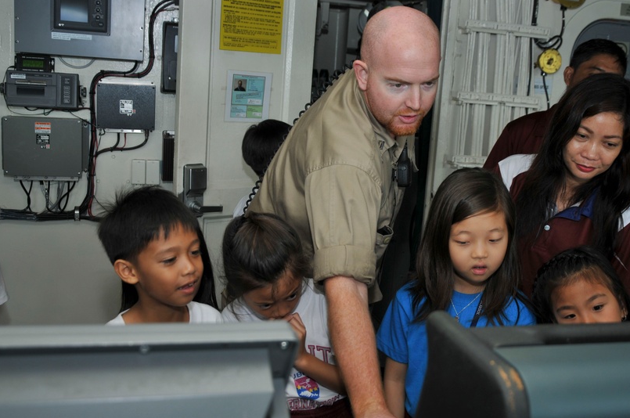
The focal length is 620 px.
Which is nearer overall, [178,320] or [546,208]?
[178,320]

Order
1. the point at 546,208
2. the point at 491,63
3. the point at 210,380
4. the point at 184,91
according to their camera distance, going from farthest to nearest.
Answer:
1. the point at 491,63
2. the point at 184,91
3. the point at 546,208
4. the point at 210,380

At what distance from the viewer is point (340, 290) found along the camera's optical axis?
1471mm

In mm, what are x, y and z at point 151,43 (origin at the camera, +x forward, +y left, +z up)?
(3586, 947, 960)

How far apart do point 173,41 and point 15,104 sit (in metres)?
0.93

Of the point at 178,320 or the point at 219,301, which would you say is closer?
the point at 178,320

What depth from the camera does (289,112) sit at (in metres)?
3.54

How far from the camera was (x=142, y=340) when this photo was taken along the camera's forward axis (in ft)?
1.82

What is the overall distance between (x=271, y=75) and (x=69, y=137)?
120 centimetres

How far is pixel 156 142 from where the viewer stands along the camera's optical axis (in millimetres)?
3706

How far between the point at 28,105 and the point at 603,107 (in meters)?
2.97

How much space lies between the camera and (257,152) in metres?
2.90

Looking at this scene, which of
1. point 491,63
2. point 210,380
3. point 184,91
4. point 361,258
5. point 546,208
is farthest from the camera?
point 491,63

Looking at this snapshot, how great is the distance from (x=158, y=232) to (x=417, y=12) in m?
0.93

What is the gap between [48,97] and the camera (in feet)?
11.4

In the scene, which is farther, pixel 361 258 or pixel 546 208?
pixel 546 208

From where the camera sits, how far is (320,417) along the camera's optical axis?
1745 millimetres

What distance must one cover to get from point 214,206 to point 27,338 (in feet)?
9.37

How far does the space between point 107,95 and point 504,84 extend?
2.40 metres

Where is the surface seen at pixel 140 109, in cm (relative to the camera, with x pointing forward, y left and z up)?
(361, 101, 58)

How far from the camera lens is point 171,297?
158cm

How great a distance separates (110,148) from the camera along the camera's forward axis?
3.65m

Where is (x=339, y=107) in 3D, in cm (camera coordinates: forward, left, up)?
(174, -7, 29)
